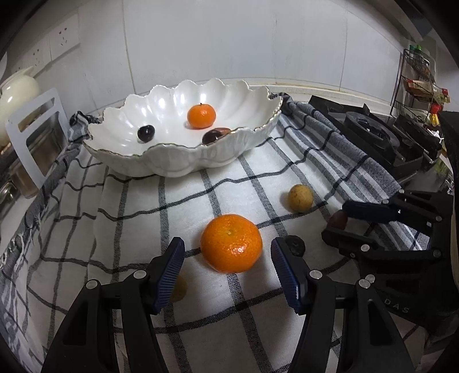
- The checked cloth at (94, 222) gets reached by a sideways scan starting at the image centre if the scan goes which way, left or right?
- Left
- If the checked cloth at (94, 222) were pushed sideways toward the image's middle, would it go left or right?
- Right
